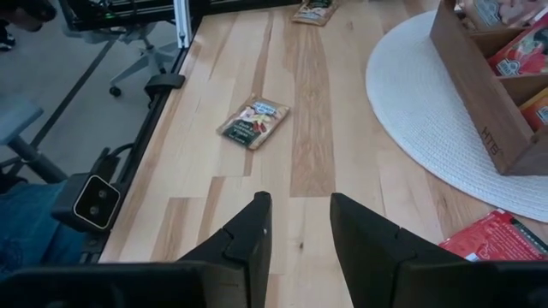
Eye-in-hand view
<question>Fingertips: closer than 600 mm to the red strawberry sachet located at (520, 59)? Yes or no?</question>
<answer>Yes.</answer>
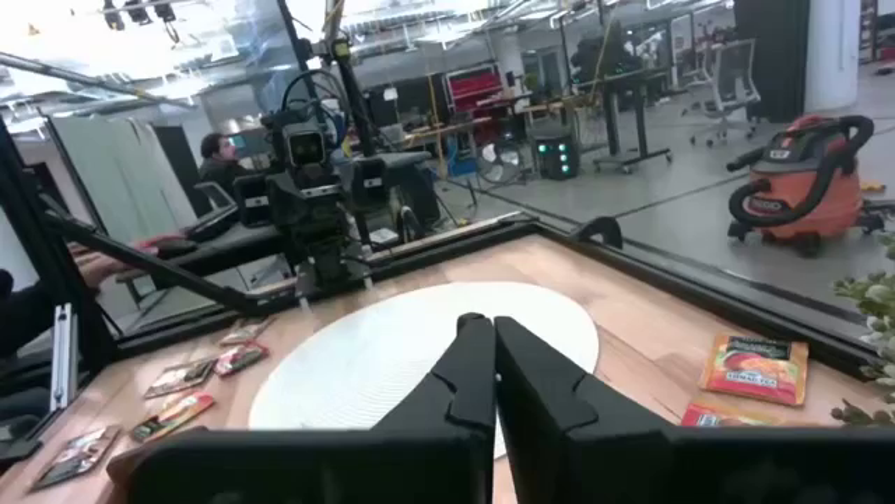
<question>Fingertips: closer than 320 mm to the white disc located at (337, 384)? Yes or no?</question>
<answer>No.</answer>
